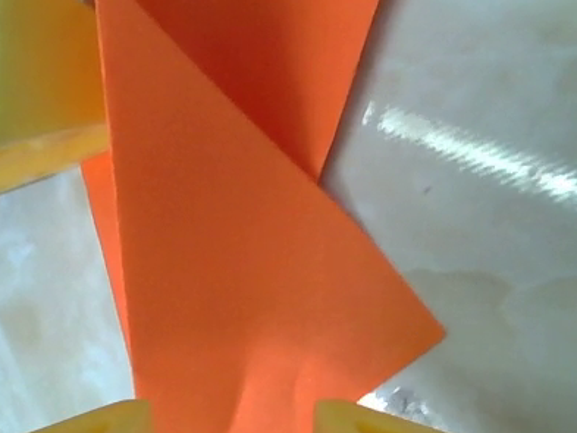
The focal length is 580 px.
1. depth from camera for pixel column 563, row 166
9.9 centimetres
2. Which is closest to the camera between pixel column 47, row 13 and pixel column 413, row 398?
Pixel column 47, row 13
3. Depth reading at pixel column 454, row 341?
10.9 centimetres
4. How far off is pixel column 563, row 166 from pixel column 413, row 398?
5.0 centimetres
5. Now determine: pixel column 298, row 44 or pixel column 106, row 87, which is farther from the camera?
Pixel column 298, row 44
